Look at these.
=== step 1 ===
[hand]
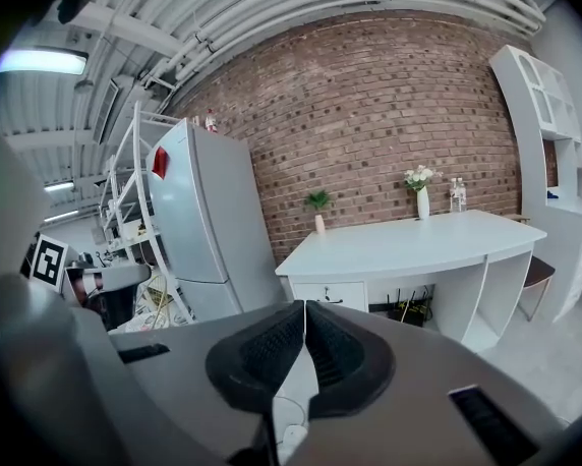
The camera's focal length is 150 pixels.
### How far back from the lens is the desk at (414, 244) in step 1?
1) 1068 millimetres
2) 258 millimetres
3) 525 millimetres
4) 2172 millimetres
3) 525 millimetres

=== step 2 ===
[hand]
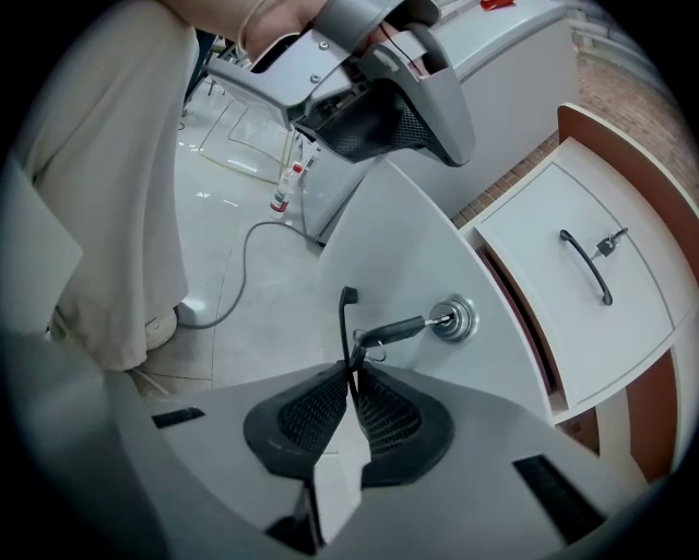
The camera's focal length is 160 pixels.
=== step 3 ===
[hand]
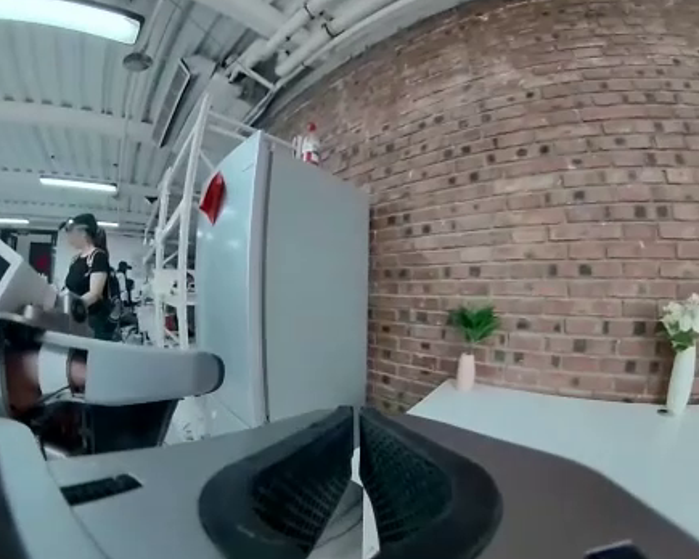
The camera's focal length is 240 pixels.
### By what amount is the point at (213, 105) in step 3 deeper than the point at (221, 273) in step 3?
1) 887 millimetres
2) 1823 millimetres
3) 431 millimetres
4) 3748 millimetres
1) 887 millimetres

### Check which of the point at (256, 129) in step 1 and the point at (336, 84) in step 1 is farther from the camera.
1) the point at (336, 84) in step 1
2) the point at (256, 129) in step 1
2) the point at (256, 129) in step 1

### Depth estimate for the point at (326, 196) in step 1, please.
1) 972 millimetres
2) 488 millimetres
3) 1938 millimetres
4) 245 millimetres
1) 972 millimetres

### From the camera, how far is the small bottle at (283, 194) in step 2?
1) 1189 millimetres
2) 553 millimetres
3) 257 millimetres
2) 553 millimetres

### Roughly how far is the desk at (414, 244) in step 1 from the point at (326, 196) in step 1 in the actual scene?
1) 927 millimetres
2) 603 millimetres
2) 603 millimetres

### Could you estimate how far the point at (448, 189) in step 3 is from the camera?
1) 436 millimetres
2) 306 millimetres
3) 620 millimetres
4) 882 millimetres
4) 882 millimetres

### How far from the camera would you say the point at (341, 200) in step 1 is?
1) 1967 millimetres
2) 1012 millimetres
2) 1012 millimetres

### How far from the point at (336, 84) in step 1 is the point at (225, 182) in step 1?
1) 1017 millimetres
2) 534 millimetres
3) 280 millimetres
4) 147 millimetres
1) 1017 millimetres

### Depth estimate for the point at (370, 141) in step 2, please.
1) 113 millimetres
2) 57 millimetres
1) 113 millimetres

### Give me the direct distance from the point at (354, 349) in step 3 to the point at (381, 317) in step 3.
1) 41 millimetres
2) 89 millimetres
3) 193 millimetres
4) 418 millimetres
3) 193 millimetres

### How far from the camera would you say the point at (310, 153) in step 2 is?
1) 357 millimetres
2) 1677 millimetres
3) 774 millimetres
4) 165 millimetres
3) 774 millimetres

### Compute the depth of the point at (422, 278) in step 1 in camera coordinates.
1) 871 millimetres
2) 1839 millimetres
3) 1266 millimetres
1) 871 millimetres

